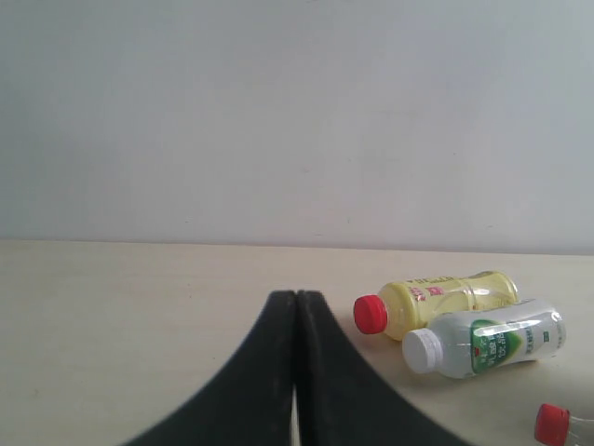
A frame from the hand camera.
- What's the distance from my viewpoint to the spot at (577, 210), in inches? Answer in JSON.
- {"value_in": 31.4}
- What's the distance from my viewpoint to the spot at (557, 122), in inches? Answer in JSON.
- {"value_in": 28.5}
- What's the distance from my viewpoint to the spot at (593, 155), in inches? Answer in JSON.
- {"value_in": 29.8}
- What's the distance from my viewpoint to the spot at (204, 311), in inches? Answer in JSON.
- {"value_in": 21.2}
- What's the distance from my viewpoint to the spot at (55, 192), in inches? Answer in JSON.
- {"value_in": 25.5}
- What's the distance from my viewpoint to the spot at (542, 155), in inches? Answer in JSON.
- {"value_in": 29.3}
